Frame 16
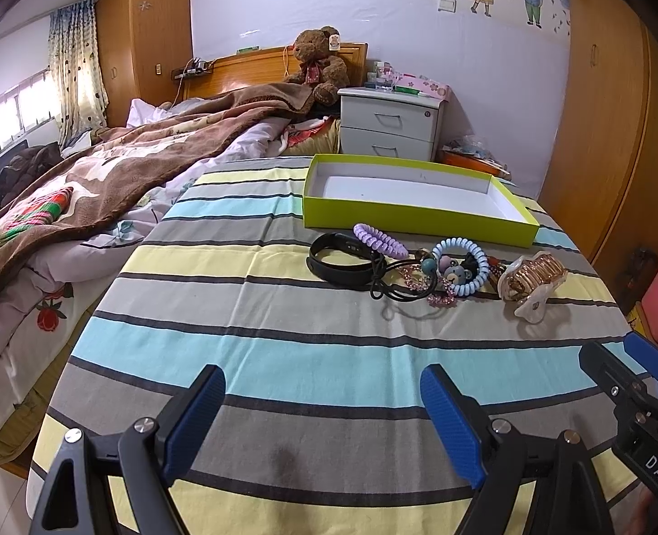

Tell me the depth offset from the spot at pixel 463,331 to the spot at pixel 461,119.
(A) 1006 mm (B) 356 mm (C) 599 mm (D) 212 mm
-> (A)
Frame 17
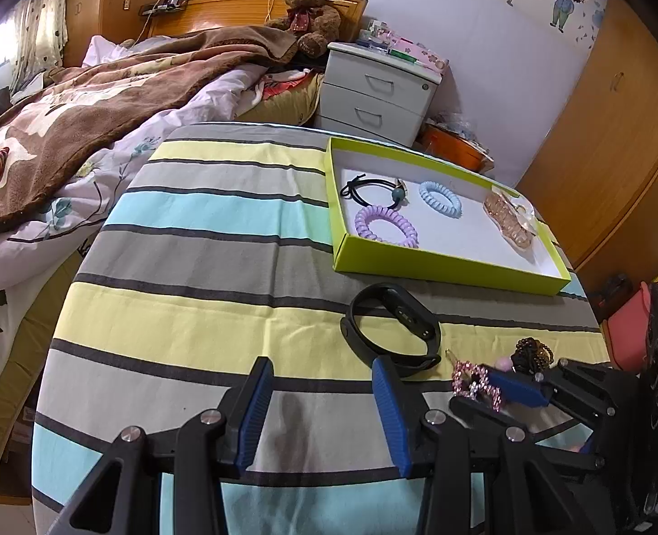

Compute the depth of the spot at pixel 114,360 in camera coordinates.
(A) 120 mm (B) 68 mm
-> (A)
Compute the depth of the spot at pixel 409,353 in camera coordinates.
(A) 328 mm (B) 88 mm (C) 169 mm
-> (C)
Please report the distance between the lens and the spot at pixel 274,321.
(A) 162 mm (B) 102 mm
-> (A)
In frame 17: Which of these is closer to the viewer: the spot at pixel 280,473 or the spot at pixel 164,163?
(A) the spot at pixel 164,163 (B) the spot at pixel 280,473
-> (B)
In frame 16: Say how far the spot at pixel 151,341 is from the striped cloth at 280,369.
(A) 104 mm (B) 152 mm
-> (A)
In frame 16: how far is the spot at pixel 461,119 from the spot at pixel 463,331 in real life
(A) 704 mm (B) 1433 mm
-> (B)
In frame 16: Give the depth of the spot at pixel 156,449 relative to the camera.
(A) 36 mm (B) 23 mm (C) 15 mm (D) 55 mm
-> (D)
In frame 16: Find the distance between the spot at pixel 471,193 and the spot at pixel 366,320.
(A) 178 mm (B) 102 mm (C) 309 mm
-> (C)
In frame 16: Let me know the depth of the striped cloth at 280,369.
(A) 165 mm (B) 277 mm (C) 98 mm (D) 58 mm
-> (A)
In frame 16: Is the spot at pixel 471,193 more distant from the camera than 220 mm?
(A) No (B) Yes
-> (B)
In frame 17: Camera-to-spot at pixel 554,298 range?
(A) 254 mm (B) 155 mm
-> (A)
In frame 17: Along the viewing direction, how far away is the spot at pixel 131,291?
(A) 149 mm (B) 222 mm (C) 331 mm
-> (A)
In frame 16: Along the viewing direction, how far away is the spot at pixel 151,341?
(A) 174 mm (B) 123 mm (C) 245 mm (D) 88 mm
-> (A)
